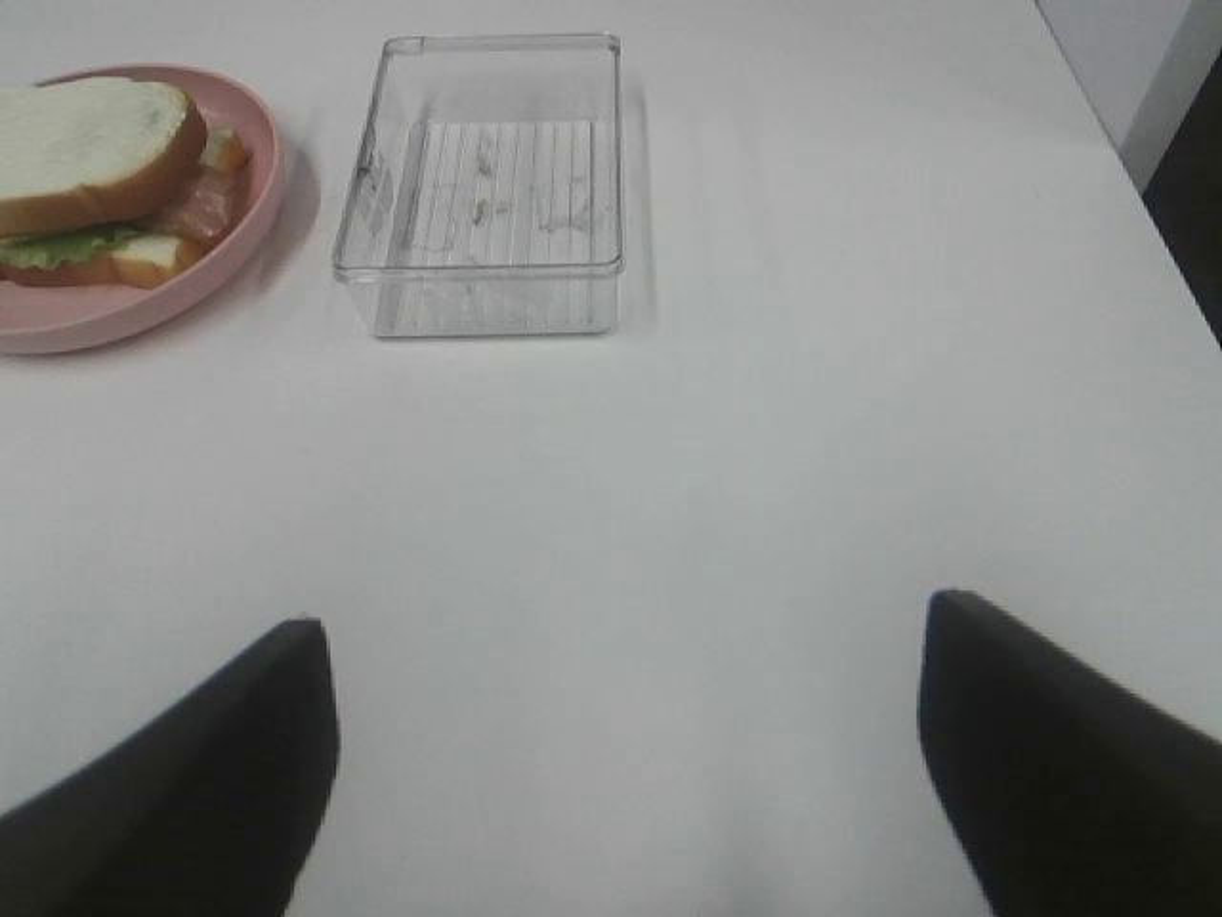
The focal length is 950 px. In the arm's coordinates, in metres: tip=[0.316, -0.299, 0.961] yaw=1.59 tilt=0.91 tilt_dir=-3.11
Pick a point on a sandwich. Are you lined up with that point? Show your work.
Sandwich: pixel (121, 186)
Where the gripper would land if lowered vertically: (623, 913)
Gap right in the picture ≈ -0.232 m
Gap up in the picture ≈ 0.307 m
Picture right, in the arm's axes = (cos(yaw), sin(yaw)) = (cos(1.59), sin(1.59)) = (-0.019, 1.000)
Picture up, in the arm's axes = (-sin(yaw), cos(yaw)) = (-1.000, -0.019)
Move = gap right × picture right + gap up × picture up = -0.232 × (-0.019, 1.000) + 0.307 × (-1.000, -0.019) = (-0.303, -0.238) m
Goal = tip + move = (0.316, -0.299) + (-0.303, -0.238) = (0.013, -0.537) m
Length of the move = √((-0.303)² + (-0.238)²) = 0.385 m
Lined up (within 0.02 m)? 0.385 ≥ 0.02, so no
